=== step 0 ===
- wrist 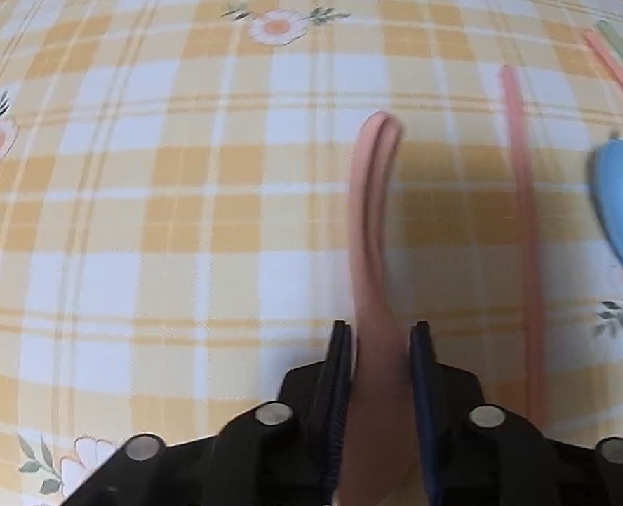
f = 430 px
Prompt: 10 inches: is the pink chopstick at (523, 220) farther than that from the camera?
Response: No

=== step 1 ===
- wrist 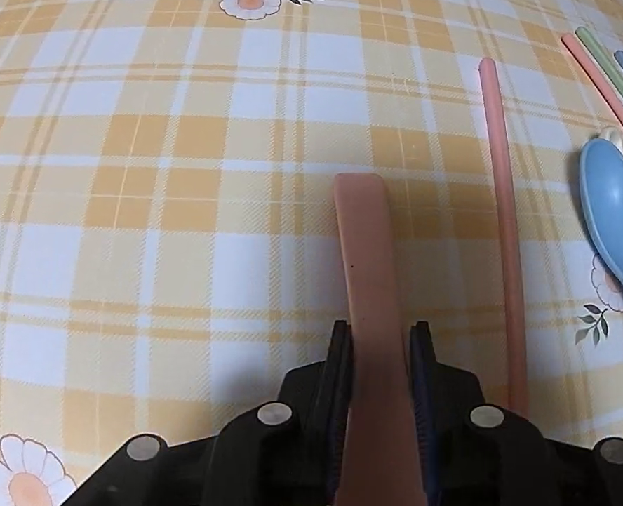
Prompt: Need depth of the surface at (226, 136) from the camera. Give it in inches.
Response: 6.1

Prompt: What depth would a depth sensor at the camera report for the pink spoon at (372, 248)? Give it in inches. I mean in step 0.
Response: 6.4

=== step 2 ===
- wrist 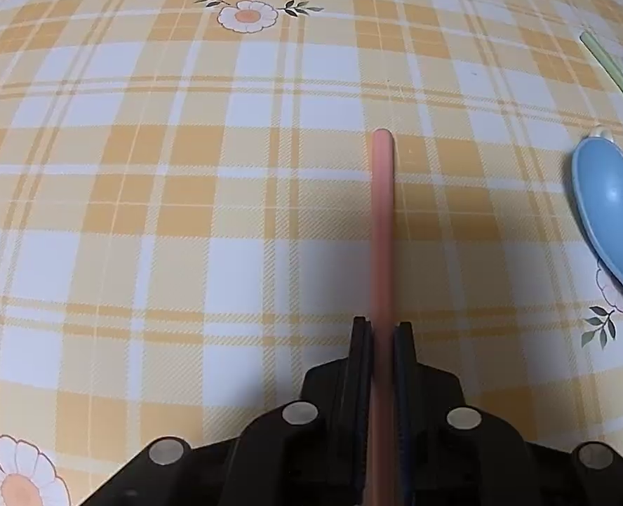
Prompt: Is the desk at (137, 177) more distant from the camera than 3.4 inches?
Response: Yes

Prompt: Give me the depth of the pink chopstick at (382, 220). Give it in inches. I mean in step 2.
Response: 5.9

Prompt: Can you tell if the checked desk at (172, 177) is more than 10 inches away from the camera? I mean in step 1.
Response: No

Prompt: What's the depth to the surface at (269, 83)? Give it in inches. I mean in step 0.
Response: 7.5

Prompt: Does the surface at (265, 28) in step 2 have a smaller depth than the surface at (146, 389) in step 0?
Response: No

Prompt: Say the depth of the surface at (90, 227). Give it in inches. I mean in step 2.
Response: 5.5

